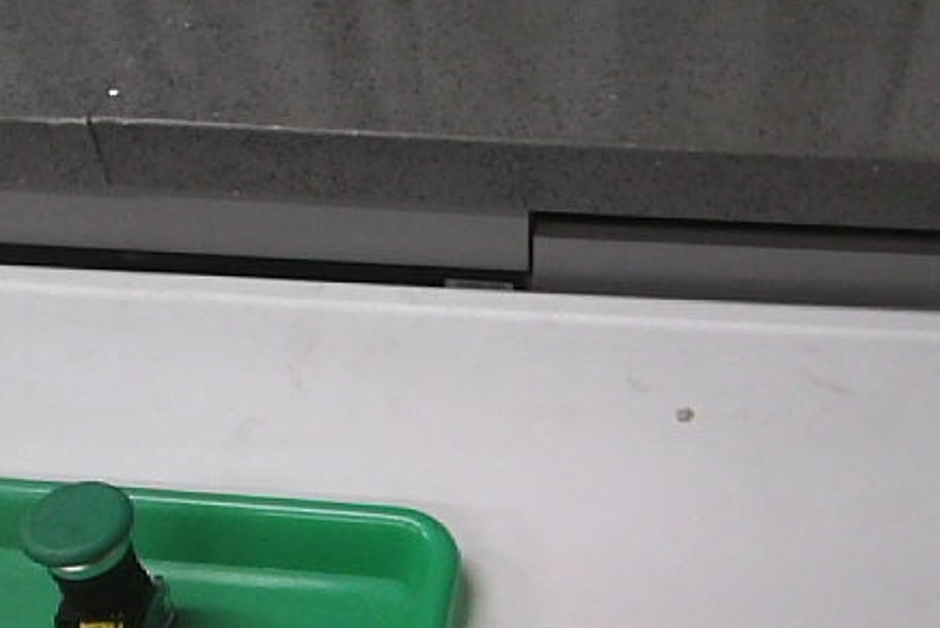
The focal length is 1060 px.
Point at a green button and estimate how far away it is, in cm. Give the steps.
Location: (76, 525)
Edges: (22, 524), (130, 524)
Apparent span = 130 - 22 = 108 px
True span ~ 3.7 cm
Depth = focal length * true span / apparent span = 1060 * 3.7 / 108 = 36.3 cm
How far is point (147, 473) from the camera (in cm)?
50.2
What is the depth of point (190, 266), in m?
0.619
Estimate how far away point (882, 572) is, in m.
0.459
